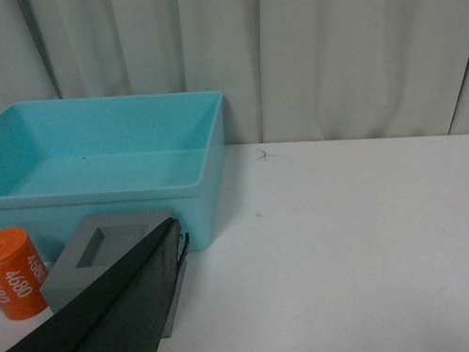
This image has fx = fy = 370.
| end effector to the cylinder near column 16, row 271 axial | 154 millimeters |
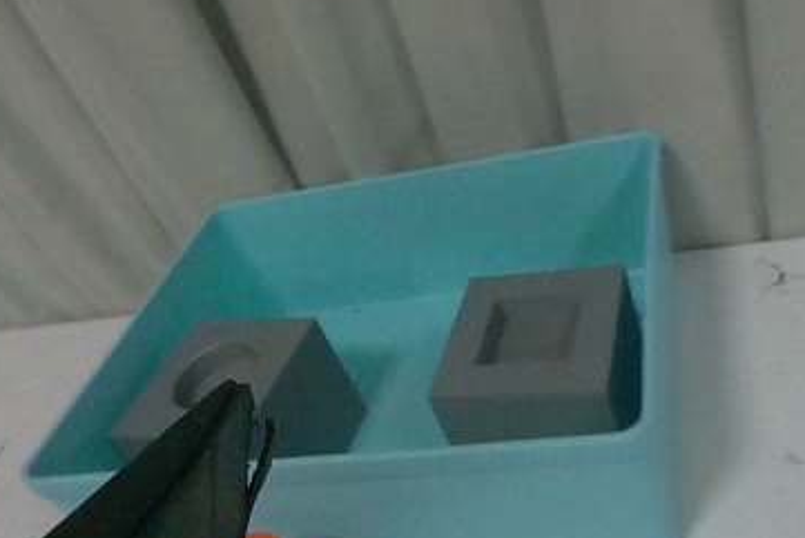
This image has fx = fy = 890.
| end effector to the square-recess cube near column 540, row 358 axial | 264 millimeters |
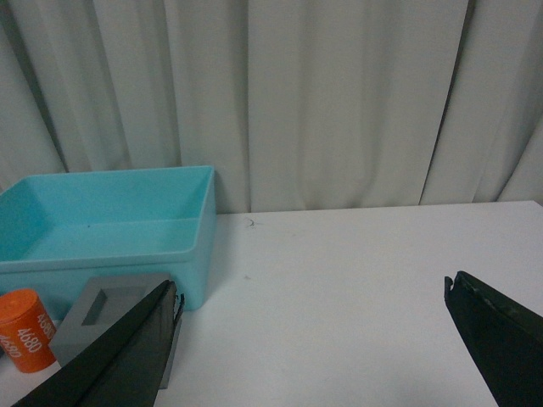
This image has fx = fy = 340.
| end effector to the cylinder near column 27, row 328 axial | 154 millimeters |
